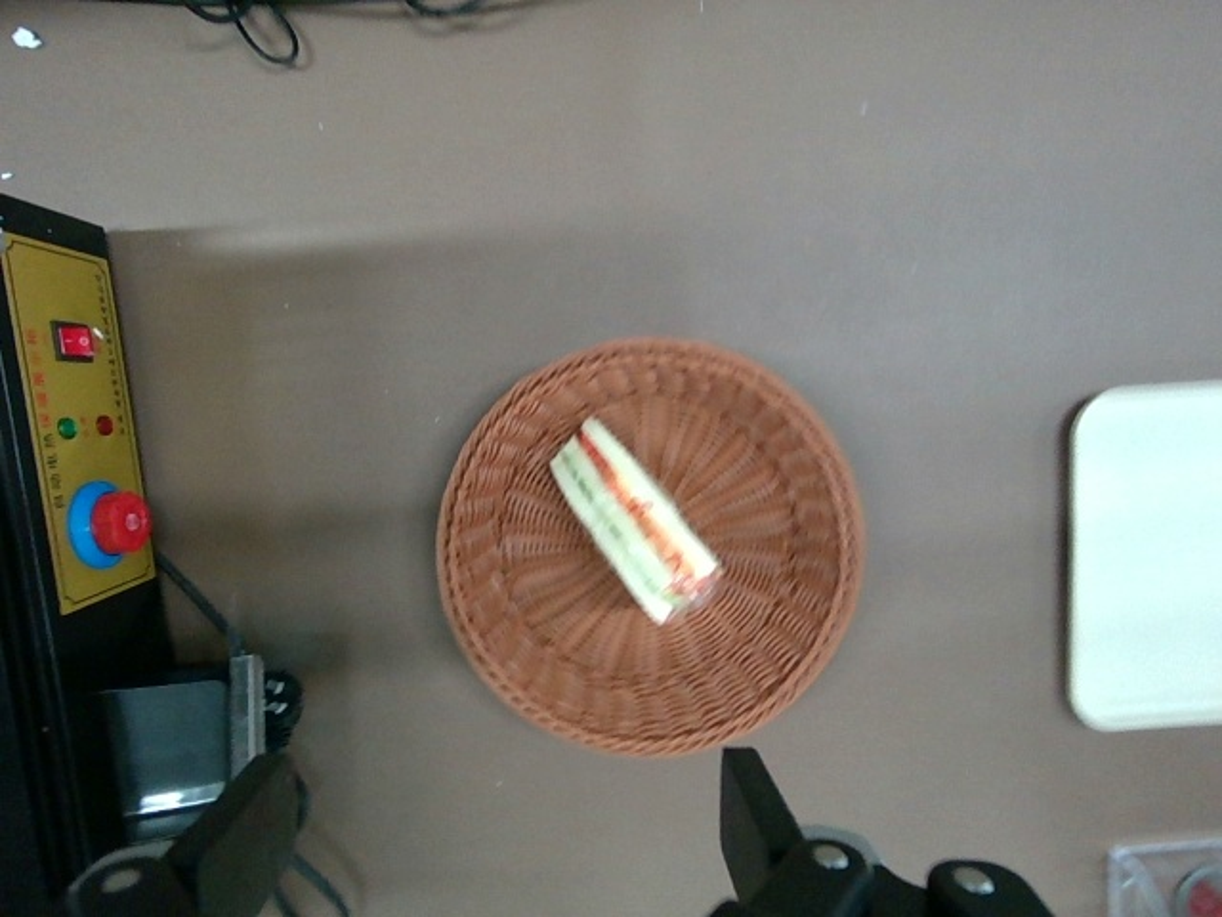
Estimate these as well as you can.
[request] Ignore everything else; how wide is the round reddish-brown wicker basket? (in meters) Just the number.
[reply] 0.298
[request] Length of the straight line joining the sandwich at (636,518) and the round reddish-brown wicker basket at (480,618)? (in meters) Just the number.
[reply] 0.143
